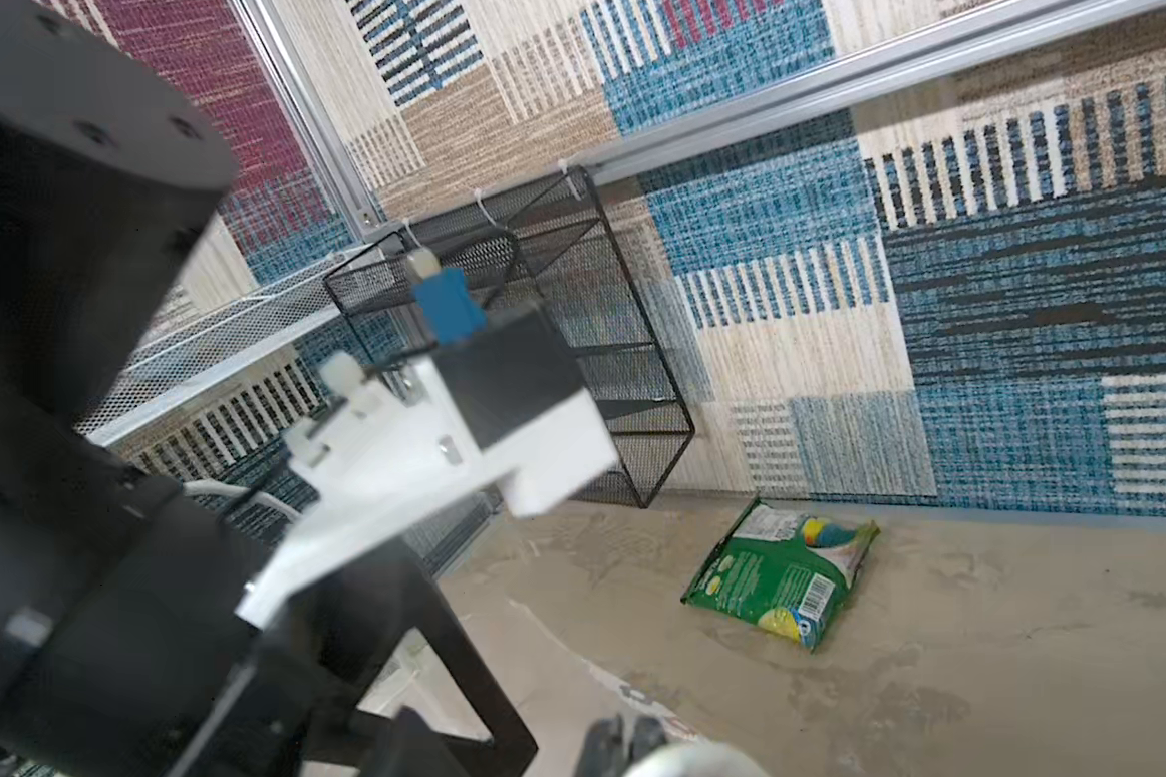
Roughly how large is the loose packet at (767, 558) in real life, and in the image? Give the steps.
Real span ≈ 13.4 cm
Opposite edges: (721, 541), (854, 590)
Apparent span = sqrt((854 - 721)^2 + (590 - 541)^2) = 142 px
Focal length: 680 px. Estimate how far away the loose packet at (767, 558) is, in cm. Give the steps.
Depth = focal length * real span / apparent span = 680 * 13.4 / 142 = 64.2 cm
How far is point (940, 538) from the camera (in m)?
0.605
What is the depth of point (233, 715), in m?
0.132
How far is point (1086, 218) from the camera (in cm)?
49.5
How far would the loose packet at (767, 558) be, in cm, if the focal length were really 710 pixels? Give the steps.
Depth = focal length * real span / apparent span = 710 * 13.4 / 142 = 67.0 cm
